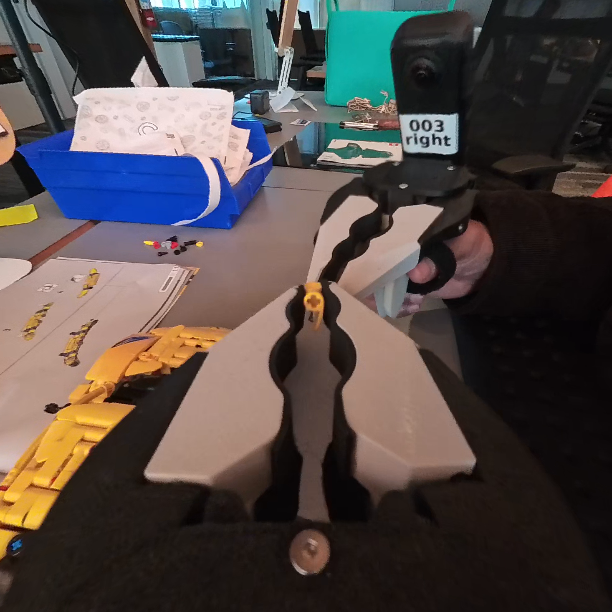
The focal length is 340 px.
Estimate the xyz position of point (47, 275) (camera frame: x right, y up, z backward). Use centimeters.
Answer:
(-30.4, 3.5, -41.6)

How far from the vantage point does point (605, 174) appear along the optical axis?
105.43 inches

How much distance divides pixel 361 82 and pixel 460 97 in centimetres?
117.6

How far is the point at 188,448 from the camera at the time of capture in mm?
69

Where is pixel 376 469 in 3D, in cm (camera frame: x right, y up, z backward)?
(1.5, -3.3, -6.6)

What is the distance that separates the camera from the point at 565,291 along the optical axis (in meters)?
0.263

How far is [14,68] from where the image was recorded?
1.623m

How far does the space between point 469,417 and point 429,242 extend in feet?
0.422

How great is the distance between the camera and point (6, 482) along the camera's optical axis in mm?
160

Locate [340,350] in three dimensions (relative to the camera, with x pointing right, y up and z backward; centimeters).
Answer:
(1.1, -1.4, -10.4)

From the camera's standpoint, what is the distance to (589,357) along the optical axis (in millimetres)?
266

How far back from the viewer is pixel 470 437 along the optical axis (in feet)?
0.225

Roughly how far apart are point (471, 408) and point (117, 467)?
76mm

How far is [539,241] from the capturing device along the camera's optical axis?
0.830ft

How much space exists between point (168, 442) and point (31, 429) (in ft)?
0.774

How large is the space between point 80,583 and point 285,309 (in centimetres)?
8.0

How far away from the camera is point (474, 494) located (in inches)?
2.30

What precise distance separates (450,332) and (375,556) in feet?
1.000
